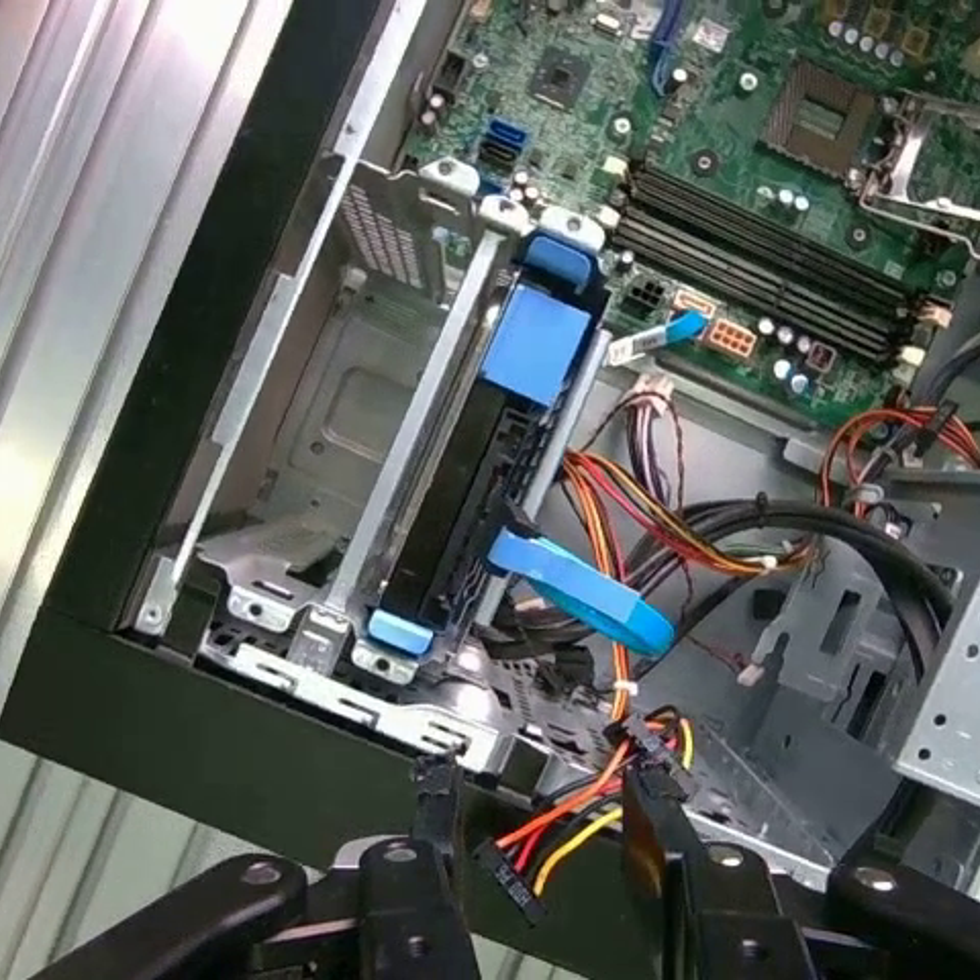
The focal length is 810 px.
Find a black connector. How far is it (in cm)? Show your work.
Location: (488, 856)
Edge pixels: (481, 846), (543, 920)
Size in the image = sqrt((543 - 481)^2 + (920 - 846)^2) = 97 px
Physical size: about 2.3 cm
Depth = focal length * physical size / size in the image = 810 * 2.3 / 97 = 19.2 cm
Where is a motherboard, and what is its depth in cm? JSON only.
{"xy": [738, 141], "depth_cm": 35.0}
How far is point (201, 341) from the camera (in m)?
0.192
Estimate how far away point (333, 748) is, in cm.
19.8
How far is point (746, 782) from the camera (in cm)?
28.5
